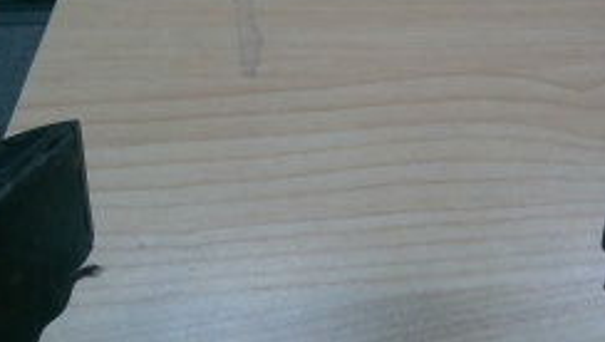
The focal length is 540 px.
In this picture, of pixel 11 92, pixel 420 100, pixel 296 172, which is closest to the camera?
pixel 296 172

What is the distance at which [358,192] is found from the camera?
0.531 feet

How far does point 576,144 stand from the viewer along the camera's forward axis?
17.7 cm

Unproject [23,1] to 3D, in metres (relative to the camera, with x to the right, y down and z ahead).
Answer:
(-0.605, -0.368, 1.130)

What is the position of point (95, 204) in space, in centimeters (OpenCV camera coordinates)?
(-6.0, 1.0, 15.7)

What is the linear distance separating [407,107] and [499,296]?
7.3cm

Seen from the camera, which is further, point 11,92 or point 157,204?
point 11,92

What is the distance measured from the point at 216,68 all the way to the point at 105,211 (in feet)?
0.235

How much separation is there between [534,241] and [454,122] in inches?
1.93

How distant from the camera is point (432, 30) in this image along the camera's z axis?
21.8 centimetres

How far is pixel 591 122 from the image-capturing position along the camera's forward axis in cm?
18.4

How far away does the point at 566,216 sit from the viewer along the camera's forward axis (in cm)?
15.8

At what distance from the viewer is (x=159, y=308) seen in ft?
0.447

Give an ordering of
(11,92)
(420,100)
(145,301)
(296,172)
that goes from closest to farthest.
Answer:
(145,301) → (296,172) → (420,100) → (11,92)

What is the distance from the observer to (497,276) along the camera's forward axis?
0.144 metres

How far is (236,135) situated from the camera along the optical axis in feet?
0.578

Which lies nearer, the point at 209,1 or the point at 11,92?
the point at 209,1

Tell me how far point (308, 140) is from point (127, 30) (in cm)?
9.6

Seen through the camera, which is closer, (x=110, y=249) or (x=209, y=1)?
(x=110, y=249)

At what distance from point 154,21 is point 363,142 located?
0.107 meters

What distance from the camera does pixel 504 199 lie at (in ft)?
0.529

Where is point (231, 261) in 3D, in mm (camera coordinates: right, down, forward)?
(-19, 24, 145)

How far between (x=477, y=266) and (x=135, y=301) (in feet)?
0.293
